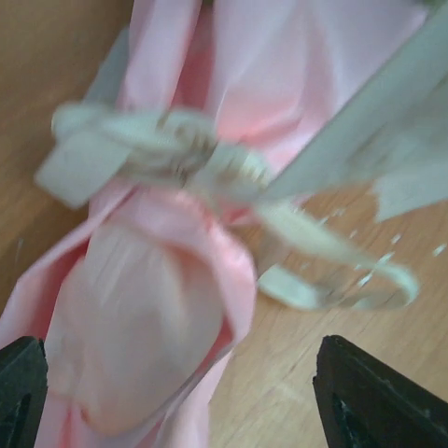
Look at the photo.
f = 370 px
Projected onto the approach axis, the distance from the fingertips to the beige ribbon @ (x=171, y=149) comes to 6.1 cm.
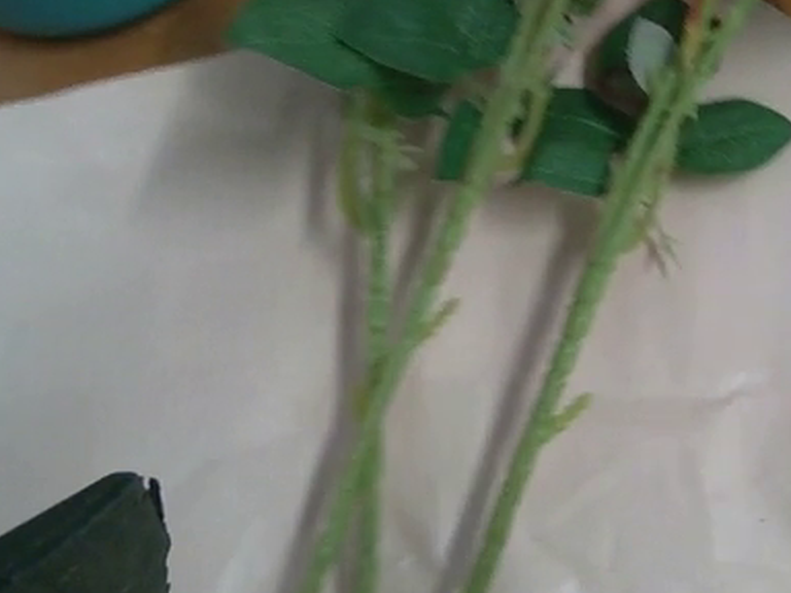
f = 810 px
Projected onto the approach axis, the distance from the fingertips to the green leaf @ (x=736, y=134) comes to 14.6 cm.
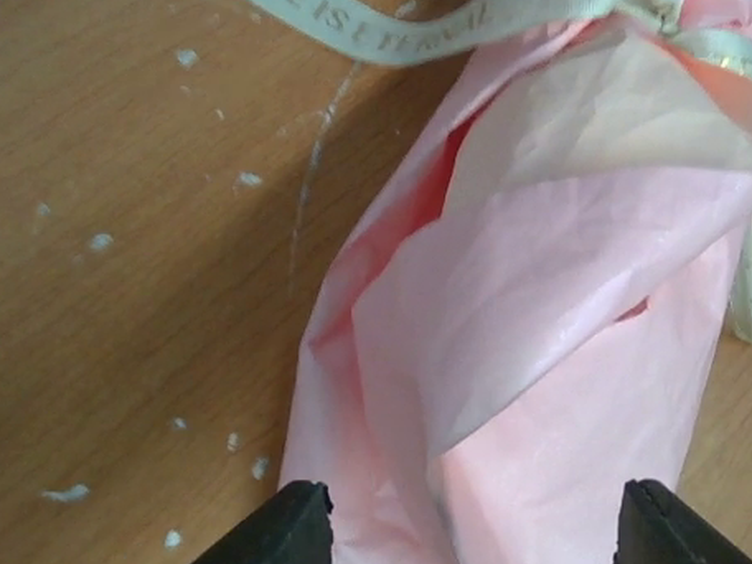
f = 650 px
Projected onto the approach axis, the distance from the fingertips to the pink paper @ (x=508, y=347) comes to 4.4 cm.
